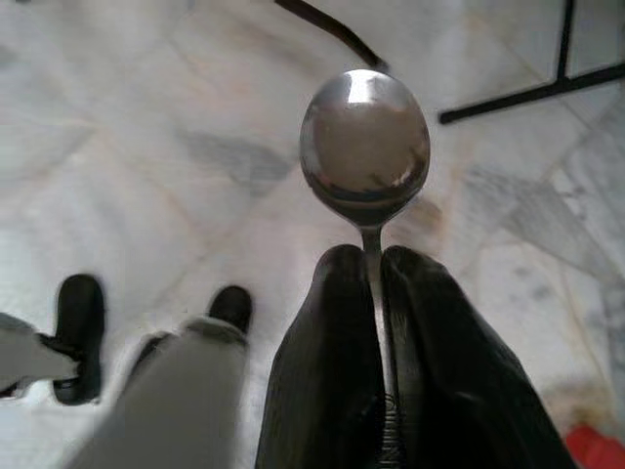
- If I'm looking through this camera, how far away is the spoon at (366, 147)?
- 10.9 centimeters
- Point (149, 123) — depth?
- 67.5 centimeters
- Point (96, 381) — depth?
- 60.4 centimeters
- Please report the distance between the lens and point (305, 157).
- 11.4 centimeters
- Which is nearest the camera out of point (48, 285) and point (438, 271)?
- point (438, 271)
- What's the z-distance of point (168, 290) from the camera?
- 64.8 centimeters
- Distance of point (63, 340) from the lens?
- 55.9 centimeters
